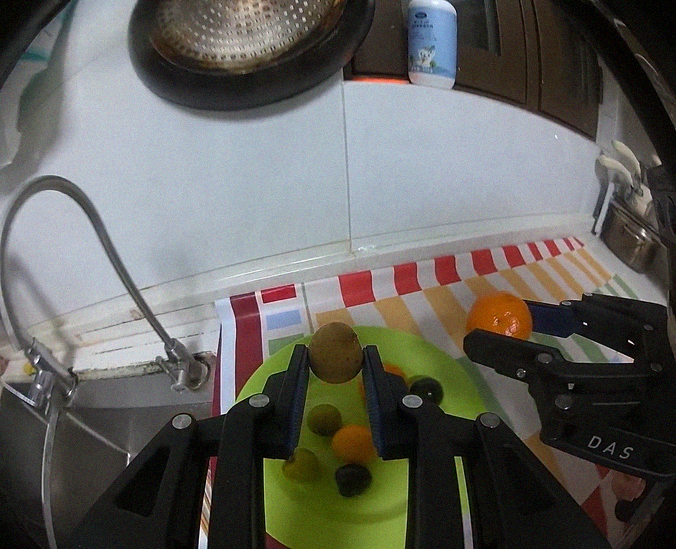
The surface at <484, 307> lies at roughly 13.3 centimetres from the camera.
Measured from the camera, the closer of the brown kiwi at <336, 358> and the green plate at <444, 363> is the brown kiwi.
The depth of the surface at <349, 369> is 10.8 centimetres.
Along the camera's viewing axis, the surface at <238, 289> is 30.0 centimetres out.
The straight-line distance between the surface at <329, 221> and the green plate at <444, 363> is 19.8 centimetres.
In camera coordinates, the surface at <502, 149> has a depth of 27.4 centimetres.
